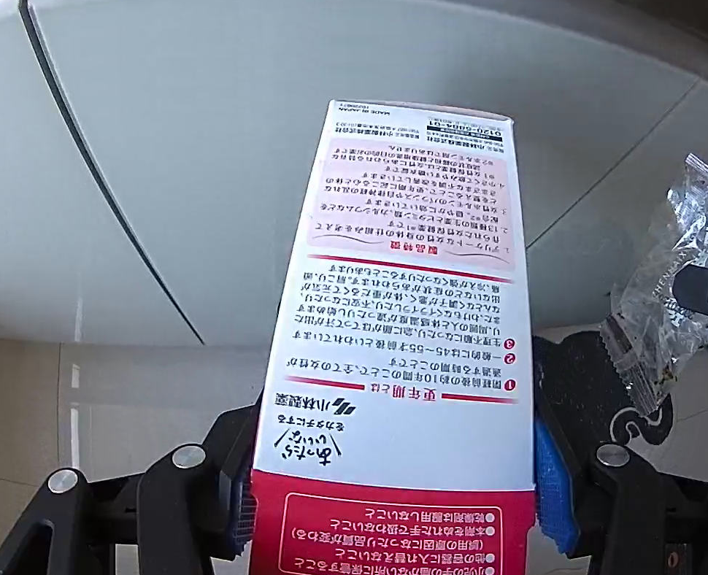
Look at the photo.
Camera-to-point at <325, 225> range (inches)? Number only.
4.2
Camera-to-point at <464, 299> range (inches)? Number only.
3.9
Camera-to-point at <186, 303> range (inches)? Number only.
20.6
